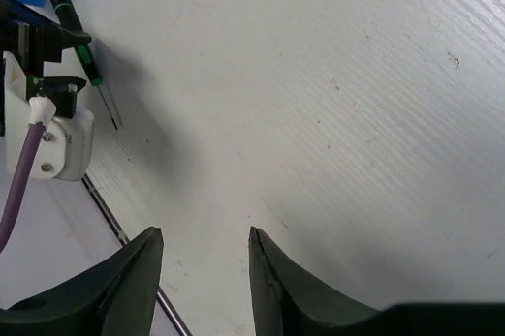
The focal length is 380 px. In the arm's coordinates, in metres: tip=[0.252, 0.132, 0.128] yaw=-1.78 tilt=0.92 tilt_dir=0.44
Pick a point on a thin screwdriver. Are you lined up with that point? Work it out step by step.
Thin screwdriver: pixel (60, 0)
Going straight down, the gripper lands at: (327, 192)
Offset right in the picture ≈ -0.277 m
Offset up in the picture ≈ 0.158 m
Picture right, in the arm's axes = (cos(yaw), sin(yaw)) = (cos(-1.78), sin(-1.78)) = (-0.208, -0.978)
Picture up, in the arm's axes = (-sin(yaw), cos(yaw)) = (0.978, -0.208)
Move = offset right × picture right + offset up × picture up = -0.277 × (-0.208, -0.978) + 0.158 × (0.978, -0.208) = (0.212, 0.238) m
New position = tip + move = (0.252, 0.132) + (0.212, 0.238) = (0.464, 0.370) m
Distance to move = √(0.212² + 0.238²) = 0.319 m
Lined up (within 0.02 m)? 0.319 ≥ 0.02, so no
